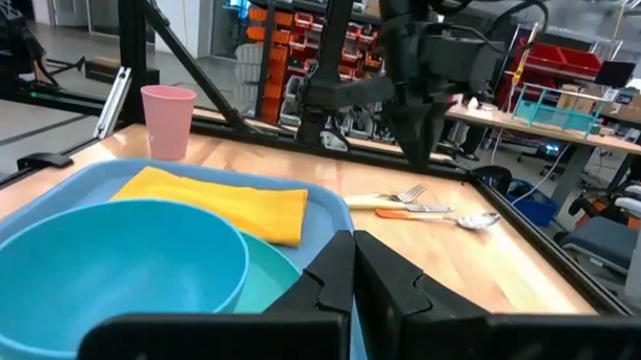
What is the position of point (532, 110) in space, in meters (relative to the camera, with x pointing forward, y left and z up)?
(2.407, -1.486, 0.487)

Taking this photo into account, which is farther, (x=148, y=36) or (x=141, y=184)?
(x=148, y=36)

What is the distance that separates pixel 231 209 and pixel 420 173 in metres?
0.464

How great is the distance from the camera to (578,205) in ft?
8.122

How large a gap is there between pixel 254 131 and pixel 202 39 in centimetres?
485.4

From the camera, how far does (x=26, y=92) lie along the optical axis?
679 mm

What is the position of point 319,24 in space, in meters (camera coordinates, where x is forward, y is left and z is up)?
(2.157, 0.004, 0.976)

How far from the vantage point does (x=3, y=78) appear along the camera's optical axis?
66.1 cm

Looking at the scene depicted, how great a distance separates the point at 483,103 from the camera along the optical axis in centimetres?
270.2

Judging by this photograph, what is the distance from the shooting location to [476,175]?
2.460ft

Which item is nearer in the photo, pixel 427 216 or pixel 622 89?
pixel 427 216

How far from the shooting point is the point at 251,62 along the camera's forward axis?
262.3 cm

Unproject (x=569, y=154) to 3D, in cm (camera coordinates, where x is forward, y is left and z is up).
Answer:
(327.8, -238.1, 24.1)

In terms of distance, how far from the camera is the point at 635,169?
3.326 m

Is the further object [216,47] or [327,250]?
[216,47]

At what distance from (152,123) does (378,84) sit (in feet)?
1.229

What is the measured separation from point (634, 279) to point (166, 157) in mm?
1783

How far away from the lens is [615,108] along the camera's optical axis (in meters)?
3.420

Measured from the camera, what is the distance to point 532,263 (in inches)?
18.91

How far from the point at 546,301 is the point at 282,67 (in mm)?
2350

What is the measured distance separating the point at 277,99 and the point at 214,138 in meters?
1.955

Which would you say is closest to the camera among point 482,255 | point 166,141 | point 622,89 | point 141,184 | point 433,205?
point 141,184

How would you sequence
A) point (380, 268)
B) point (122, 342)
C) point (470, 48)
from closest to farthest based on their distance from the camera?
point (122, 342) < point (380, 268) < point (470, 48)
